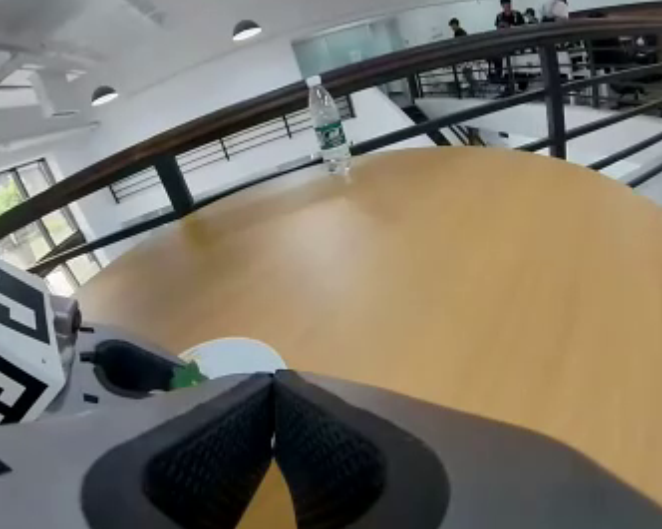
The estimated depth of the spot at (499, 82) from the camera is 410.8 cm.
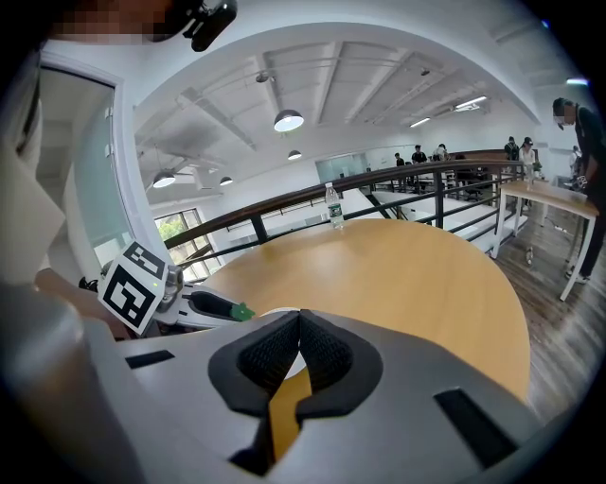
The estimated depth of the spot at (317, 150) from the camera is 524.7 cm.
